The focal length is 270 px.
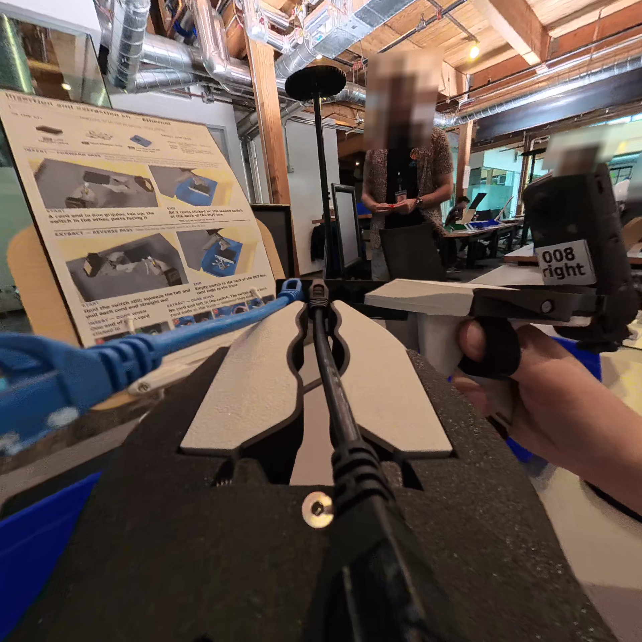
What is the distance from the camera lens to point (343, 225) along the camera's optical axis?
1.021 meters

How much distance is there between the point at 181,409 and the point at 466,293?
5.48 inches

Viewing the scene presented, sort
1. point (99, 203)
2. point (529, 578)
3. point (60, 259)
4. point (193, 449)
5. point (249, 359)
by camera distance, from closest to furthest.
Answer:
point (529, 578) < point (193, 449) < point (249, 359) < point (60, 259) < point (99, 203)

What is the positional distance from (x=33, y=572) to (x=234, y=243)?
0.428m

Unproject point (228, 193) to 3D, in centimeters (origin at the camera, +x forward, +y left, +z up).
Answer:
(47.2, 16.3, 22.3)

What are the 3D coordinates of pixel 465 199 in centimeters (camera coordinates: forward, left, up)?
(460.4, -246.6, 207.2)

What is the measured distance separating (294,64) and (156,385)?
3.805m

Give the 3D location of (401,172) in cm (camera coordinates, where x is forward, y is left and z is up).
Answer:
(171.8, -51.1, 94.6)

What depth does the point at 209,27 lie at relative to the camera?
7.967 ft

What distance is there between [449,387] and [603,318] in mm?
173

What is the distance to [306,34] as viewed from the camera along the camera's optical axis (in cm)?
235.5

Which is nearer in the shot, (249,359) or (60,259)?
(249,359)

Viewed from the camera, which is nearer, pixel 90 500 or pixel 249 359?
pixel 90 500

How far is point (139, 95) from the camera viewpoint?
3.019 metres

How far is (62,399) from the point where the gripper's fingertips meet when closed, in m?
0.109

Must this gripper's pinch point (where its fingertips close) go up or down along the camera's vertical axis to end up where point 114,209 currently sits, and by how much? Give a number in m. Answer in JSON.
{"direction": "up", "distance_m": 0.144}

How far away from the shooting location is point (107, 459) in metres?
0.416

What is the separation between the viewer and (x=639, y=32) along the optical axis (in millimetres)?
3501

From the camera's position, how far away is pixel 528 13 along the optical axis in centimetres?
351.1

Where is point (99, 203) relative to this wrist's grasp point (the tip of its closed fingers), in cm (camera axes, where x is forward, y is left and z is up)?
(21.4, 29.4, 14.8)

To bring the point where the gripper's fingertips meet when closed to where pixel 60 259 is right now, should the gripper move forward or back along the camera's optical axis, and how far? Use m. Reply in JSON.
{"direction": "forward", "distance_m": 0.177}

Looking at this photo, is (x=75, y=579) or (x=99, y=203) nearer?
(x=75, y=579)

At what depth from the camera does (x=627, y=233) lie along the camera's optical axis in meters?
1.122

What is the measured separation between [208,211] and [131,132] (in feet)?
0.560

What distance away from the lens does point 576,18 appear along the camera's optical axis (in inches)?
148.77

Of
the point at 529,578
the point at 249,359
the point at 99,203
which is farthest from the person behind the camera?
the point at 99,203

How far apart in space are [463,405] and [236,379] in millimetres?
66
